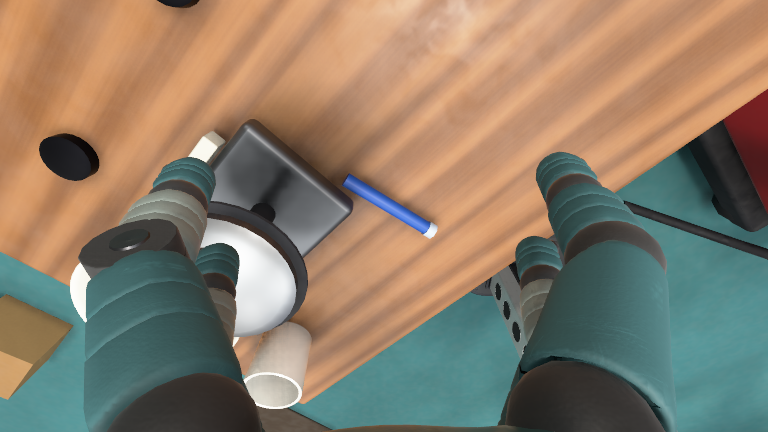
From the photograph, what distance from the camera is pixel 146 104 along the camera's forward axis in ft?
1.05

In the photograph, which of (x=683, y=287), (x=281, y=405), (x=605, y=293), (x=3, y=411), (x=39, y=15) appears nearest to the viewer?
(x=605, y=293)

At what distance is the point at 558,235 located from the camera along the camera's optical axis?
87 mm

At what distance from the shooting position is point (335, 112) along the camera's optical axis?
327 mm

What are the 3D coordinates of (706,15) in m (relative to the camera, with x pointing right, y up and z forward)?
(0.286, 0.178, 0.289)

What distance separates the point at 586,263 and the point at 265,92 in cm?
32.4

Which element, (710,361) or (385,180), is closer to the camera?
(385,180)

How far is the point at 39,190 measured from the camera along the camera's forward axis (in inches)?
14.38

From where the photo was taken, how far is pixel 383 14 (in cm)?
28.6

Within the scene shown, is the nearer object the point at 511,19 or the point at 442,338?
the point at 511,19

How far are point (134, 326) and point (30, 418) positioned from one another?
3.16m

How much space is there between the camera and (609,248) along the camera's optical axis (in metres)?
0.07

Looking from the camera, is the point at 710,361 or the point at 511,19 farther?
the point at 710,361

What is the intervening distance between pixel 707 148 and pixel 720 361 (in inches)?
60.87

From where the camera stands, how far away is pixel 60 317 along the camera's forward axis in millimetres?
1592

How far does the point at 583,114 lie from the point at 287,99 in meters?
0.30

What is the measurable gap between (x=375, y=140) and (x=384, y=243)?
0.13 m

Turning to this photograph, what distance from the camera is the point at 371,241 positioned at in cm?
40.4

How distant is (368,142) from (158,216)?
0.28 metres

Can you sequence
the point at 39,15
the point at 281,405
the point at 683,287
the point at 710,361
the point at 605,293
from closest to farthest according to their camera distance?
the point at 605,293
the point at 39,15
the point at 281,405
the point at 683,287
the point at 710,361

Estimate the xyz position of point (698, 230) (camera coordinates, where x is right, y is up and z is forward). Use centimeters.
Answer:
(115.8, -5.3, 119.9)

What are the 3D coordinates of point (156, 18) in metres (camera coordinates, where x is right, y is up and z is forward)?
(-0.199, 0.173, 0.286)

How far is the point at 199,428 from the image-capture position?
3.8 cm
